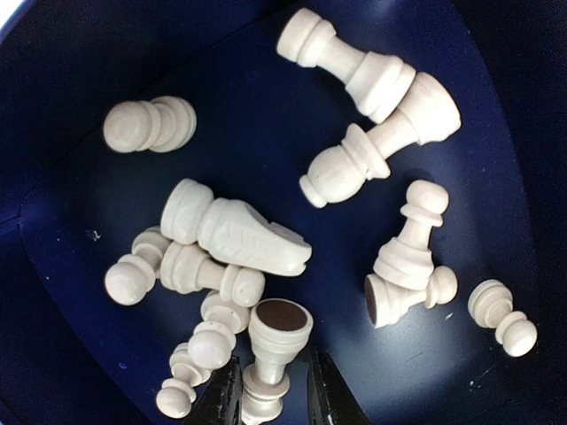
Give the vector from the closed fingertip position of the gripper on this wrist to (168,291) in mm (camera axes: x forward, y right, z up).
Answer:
(3, -36, 25)

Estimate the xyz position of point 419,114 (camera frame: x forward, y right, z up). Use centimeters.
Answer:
(6.2, 3.2, 2.2)

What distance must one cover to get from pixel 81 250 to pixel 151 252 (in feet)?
0.13

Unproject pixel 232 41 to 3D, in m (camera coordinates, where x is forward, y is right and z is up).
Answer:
(0.074, -0.012, 0.047)

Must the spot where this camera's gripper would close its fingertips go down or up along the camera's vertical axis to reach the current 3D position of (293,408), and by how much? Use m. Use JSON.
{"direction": "down", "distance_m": 0.027}

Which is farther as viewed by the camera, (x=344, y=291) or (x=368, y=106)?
(x=344, y=291)

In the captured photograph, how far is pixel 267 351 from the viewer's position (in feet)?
0.26

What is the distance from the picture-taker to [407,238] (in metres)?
0.07

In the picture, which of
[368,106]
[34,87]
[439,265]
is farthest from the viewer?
[439,265]

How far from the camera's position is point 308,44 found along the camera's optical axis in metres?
0.06

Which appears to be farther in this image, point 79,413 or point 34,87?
point 79,413

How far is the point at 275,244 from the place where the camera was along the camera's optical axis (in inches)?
2.88

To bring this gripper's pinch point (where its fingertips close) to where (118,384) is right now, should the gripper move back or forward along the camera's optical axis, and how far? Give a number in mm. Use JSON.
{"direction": "forward", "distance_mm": 21}

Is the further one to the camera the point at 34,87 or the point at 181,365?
the point at 181,365

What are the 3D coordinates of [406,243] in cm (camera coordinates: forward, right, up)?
(7.5, 3.4, -0.8)

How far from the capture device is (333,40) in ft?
0.20

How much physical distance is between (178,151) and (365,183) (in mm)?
54

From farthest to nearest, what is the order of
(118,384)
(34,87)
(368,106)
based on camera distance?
(118,384), (368,106), (34,87)

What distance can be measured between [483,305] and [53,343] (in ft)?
0.53

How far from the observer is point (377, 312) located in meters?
0.08

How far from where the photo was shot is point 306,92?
0.08 meters

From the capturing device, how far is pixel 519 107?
62mm

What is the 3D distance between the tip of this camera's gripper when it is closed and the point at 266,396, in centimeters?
1.1

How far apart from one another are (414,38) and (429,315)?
0.283ft

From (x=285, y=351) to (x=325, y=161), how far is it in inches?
2.09

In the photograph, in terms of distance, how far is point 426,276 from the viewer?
0.07m

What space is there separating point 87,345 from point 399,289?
0.13 m
